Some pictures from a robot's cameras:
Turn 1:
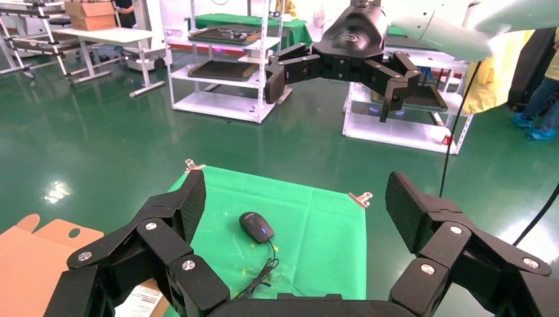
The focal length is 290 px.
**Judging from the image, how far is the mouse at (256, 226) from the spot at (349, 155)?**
around 160.6 cm

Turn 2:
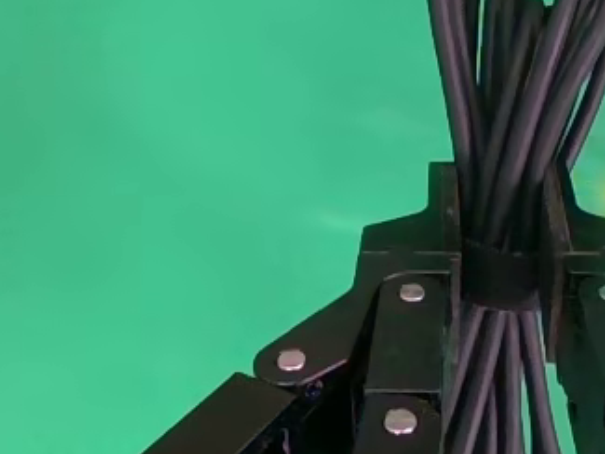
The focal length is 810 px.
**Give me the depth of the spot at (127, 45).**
around 32.4 cm

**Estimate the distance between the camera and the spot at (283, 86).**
around 30.7 cm

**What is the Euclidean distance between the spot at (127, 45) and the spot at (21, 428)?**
around 16.7 cm

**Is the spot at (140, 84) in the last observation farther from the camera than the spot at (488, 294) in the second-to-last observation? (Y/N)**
Y

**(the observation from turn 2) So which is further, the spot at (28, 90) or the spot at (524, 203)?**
the spot at (28, 90)

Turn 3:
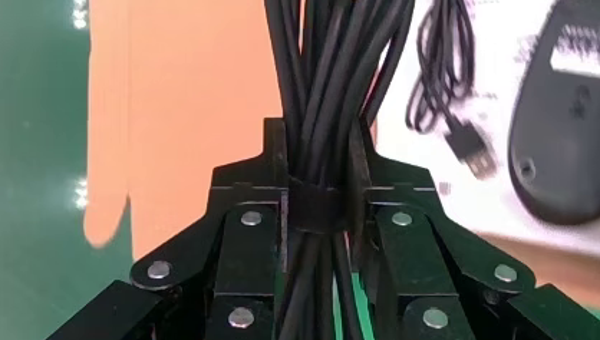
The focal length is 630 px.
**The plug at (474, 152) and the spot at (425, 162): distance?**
around 3.0 cm

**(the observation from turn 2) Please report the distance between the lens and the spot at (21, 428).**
around 36.9 cm

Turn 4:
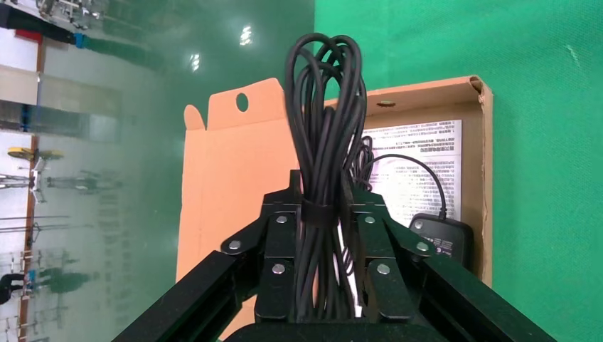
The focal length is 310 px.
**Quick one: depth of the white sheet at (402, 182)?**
around 29.2 cm

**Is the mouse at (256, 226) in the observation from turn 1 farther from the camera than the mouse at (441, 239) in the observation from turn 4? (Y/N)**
Y

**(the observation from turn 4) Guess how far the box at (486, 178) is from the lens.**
around 24.2 cm

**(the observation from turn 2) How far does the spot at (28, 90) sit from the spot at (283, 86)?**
around 10.5 cm

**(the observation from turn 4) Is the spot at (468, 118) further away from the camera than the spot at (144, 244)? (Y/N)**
N

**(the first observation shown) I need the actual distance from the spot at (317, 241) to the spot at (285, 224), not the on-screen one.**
around 9.4 cm

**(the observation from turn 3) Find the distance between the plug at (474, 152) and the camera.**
around 32.5 cm

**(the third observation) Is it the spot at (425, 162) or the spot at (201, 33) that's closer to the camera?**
the spot at (425, 162)

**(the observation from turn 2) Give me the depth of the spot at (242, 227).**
around 32.1 cm

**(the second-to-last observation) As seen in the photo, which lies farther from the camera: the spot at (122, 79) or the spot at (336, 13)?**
the spot at (122, 79)

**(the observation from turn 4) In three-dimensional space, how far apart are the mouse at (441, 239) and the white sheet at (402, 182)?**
around 6.5 cm

